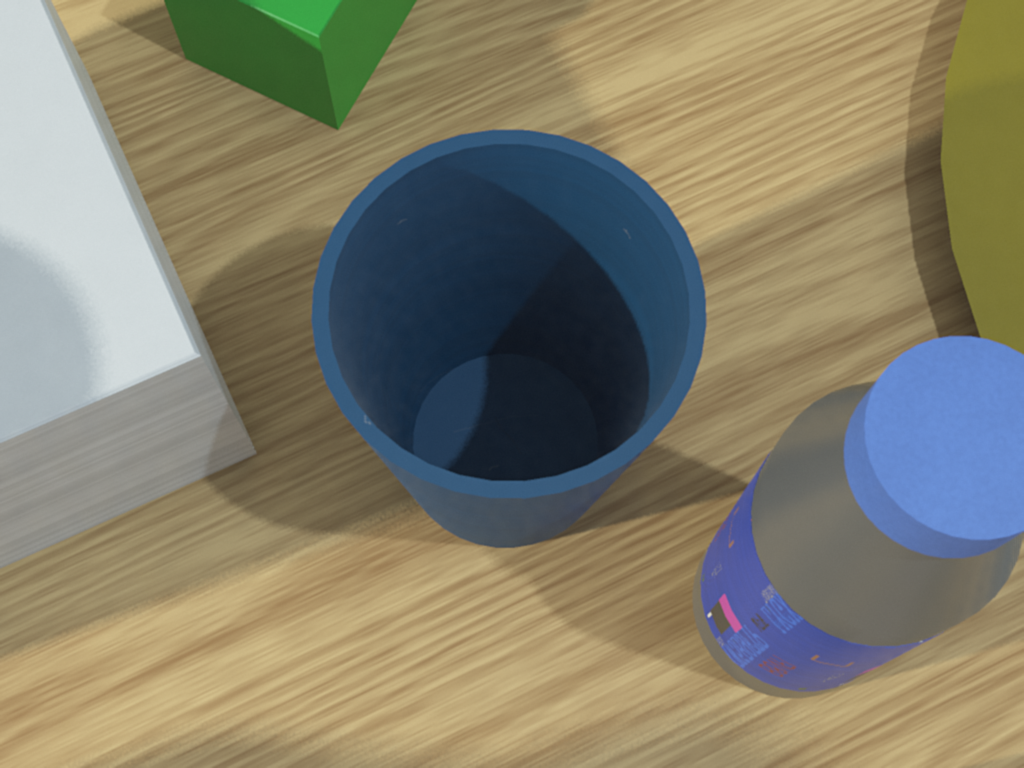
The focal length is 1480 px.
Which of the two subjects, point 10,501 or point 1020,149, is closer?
point 10,501

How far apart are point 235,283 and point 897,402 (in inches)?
7.74

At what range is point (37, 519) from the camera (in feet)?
1.055

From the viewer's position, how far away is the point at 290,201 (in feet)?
1.213

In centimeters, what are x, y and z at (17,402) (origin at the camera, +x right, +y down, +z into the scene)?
(-9.3, 0.3, 27.8)

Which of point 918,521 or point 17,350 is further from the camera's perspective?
point 17,350

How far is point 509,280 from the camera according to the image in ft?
1.052

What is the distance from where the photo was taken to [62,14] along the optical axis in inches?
15.17

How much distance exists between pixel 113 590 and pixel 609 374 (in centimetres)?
12.3

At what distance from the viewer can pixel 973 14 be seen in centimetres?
37.2

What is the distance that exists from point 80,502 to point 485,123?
0.138 metres

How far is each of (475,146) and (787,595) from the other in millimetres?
98

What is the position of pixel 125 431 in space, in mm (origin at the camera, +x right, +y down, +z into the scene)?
(-78, 10, 299)

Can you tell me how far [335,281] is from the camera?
10.52 inches

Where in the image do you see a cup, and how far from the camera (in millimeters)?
[508,327], 341 millimeters

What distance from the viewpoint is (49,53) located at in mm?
301

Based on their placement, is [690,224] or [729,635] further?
[690,224]

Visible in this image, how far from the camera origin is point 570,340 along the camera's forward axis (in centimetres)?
33.6
